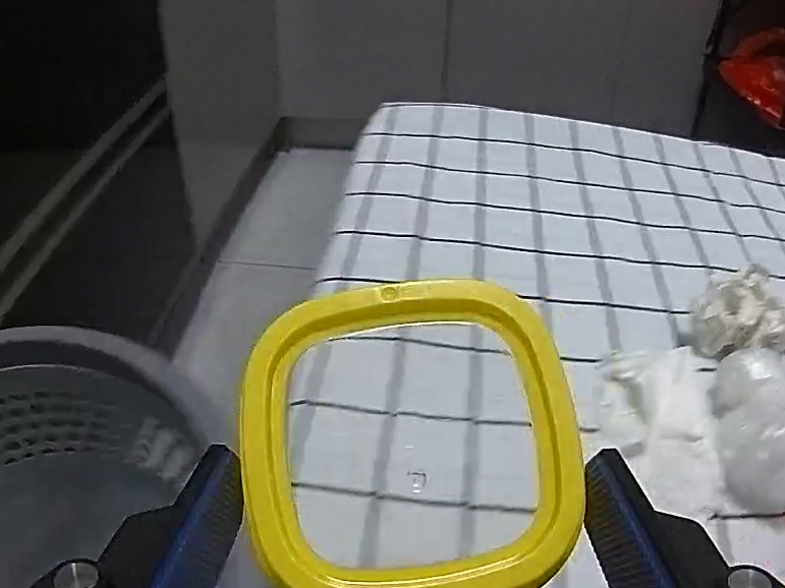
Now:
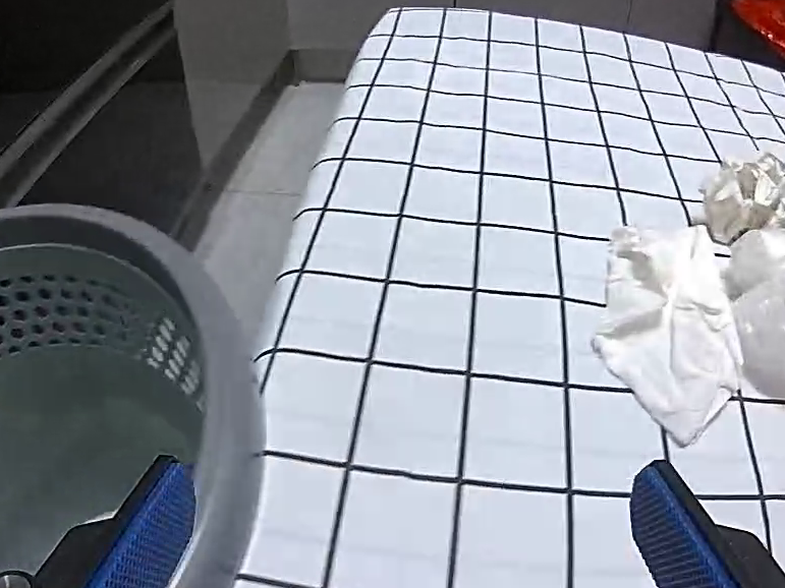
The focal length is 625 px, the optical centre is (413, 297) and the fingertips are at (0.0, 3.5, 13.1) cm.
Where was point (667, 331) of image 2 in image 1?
[651, 459]
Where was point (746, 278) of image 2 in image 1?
[728, 399]
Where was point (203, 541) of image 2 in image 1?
out of view
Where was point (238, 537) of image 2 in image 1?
out of view
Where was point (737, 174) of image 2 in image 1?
[722, 293]
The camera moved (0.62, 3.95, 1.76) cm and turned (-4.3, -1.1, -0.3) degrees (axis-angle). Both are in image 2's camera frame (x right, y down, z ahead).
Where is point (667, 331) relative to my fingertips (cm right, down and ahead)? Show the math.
Same point in image 1: (651, 459)
Lens distortion: too large to triangulate
Depth ≈ 24.5 cm
Right of the camera ≈ 10.6 cm
Down from the camera ≈ 1.4 cm
From the fingertips = (right, down, depth) − fingertips = (10.6, 1.4, 24.5) − (0.0, 3.5, 13.1) = (10.6, -2.1, 11.4) cm
Would the fingertips close on that exact spot? no
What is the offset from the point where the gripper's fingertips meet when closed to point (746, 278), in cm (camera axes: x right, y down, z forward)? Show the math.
Same point in image 1: (728, 399)
Lens distortion: too large to triangulate
Depth ≈ 26.3 cm
Right of the camera ≈ 15.6 cm
Down from the camera ≈ -0.9 cm
From the fingertips = (right, down, depth) − fingertips = (15.6, -0.9, 26.3) − (0.0, 3.5, 13.1) = (15.6, -4.4, 13.2) cm
Would the fingertips close on that exact spot? no
